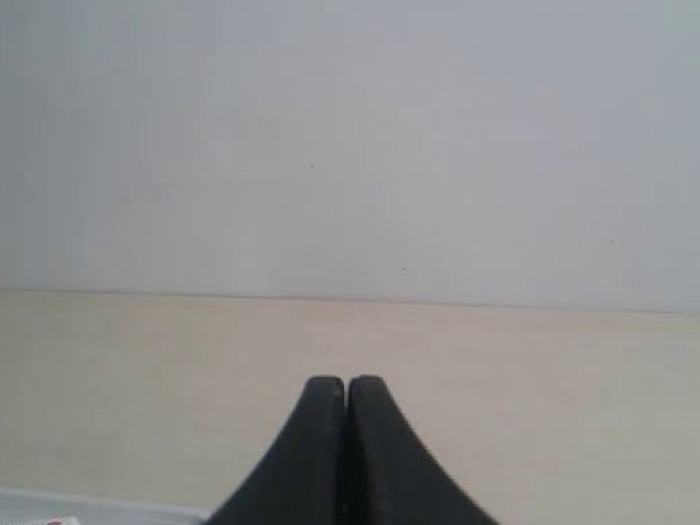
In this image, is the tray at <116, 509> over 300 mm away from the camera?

yes

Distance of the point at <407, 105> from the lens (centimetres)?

around 60.6 cm

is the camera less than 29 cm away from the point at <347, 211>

no

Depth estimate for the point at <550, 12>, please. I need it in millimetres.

around 542 mm

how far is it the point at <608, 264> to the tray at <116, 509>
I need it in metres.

around 0.488 m

